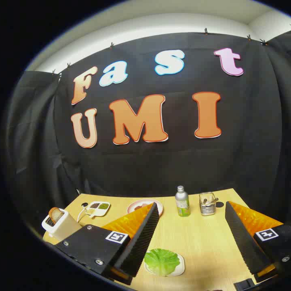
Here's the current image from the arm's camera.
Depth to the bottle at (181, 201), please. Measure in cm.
55.0 cm
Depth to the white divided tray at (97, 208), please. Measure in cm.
75.5 cm
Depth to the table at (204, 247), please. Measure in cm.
33.1 cm
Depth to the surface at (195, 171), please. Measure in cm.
81.4 cm
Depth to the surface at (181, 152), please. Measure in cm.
82.1 cm
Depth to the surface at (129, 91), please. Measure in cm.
84.0 cm
